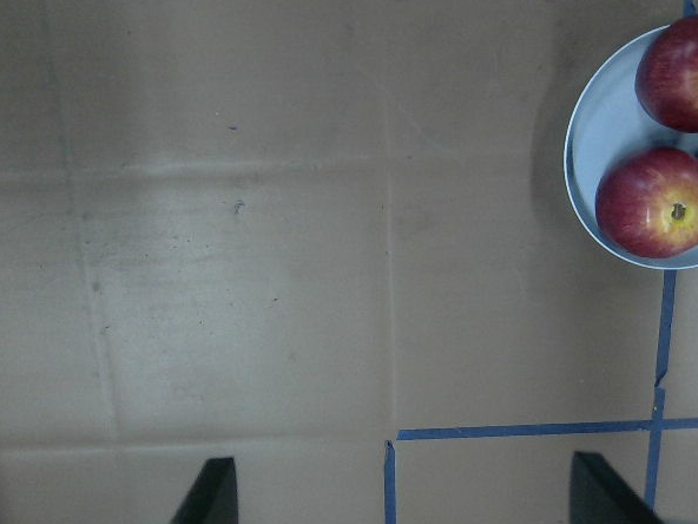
Operator: Still short of the plate at (610, 128) after the jaws advance 50 centimeters straight ahead?
[a] Yes
[b] No
Robot: [b] No
Operator: What's the approach distance from the fingertips to the apple at (659, 198)?
[a] 2 centimeters
[b] 11 centimeters
[c] 5 centimeters
[d] 22 centimeters
Robot: [d] 22 centimeters
Operator: alignment move for the apple at (659, 198)?
[a] 19 centimeters to the left and 9 centimeters up
[b] 19 centimeters to the right and 9 centimeters up
[c] 19 centimeters to the left and 9 centimeters down
[d] 19 centimeters to the right and 9 centimeters down
Robot: [b] 19 centimeters to the right and 9 centimeters up
Operator: Work out how far left or right the plate at (610, 128) is from the claw.
[a] 18 centimeters to the right
[b] 18 centimeters to the left
Robot: [a] 18 centimeters to the right
